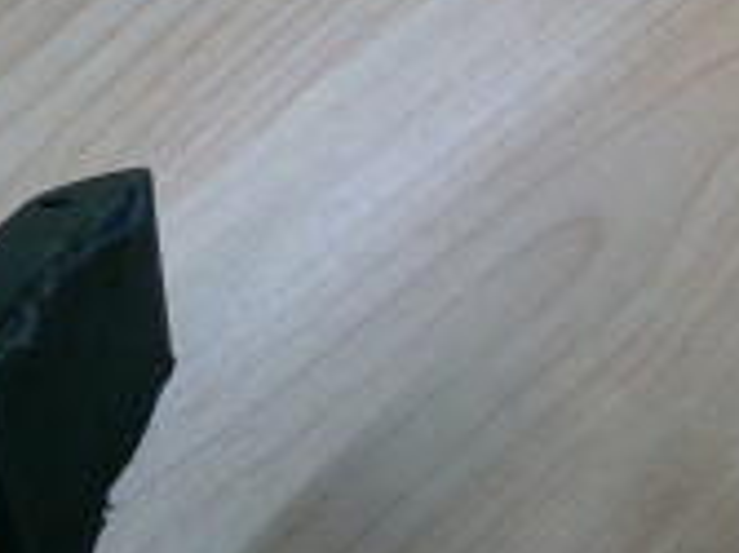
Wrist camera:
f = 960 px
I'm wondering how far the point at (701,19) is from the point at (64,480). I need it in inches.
4.8
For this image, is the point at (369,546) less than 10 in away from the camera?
yes
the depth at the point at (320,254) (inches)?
5.5
